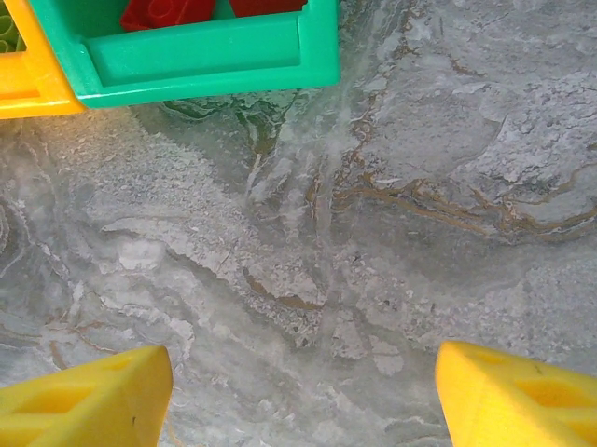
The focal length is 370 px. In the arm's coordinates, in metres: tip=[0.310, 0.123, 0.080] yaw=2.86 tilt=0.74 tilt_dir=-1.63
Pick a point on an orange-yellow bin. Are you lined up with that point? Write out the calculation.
Orange-yellow bin: pixel (34, 86)
Where the gripper would land if lowered vertically: (333, 348)
Error right in the picture ≈ -0.129 m
Error up in the picture ≈ 0.117 m
Picture right, in the arm's axes = (cos(yaw), sin(yaw)) = (cos(2.86), sin(2.86)) = (-0.961, 0.278)
Picture up, in the arm's axes = (-sin(yaw), cos(yaw)) = (-0.278, -0.961)
Move = error right × picture right + error up × picture up = -0.129 × (-0.961, 0.278) + 0.117 × (-0.278, -0.961) = (0.091, -0.148) m
Target = tip + move = (0.310, 0.123) + (0.091, -0.148) = (0.401, -0.025) m
Length of the move = √(0.091² + (-0.148)²) = 0.174 m
Lined up (within 0.02 m)? 0.174 ≥ 0.02, so no
